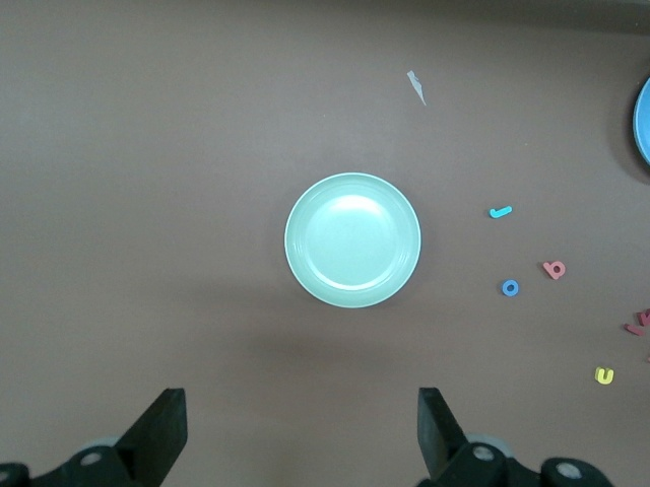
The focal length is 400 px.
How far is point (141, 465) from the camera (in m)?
0.116
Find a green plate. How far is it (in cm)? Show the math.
Position in the image: (352, 240)
Opposite edges: (284, 240), (420, 240)
Size in pixels = 420 - 284 = 136 px
Physical size ≈ 19.8 cm
Depth = focal length × physical size / size in pixels = 400 × 19.8 / 136 = 58.2 cm
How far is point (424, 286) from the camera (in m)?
0.605
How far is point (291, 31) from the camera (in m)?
0.571
